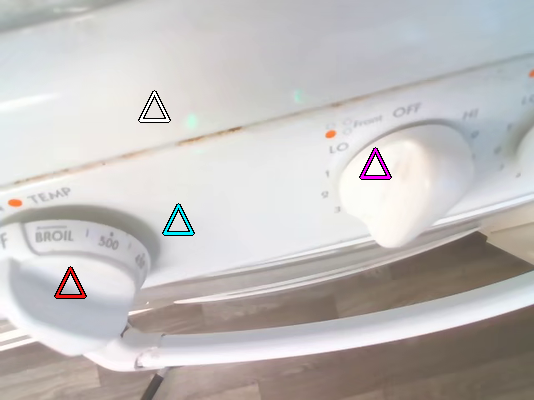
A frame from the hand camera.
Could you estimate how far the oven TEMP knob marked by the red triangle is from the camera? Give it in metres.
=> approximately 0.170 metres
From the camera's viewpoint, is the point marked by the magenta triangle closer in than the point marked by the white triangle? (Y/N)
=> N
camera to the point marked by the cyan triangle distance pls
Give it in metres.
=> approximately 0.189 metres
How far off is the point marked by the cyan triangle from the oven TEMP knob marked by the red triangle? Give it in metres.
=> approximately 0.043 metres
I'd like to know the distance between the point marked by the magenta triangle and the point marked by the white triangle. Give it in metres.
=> approximately 0.078 metres
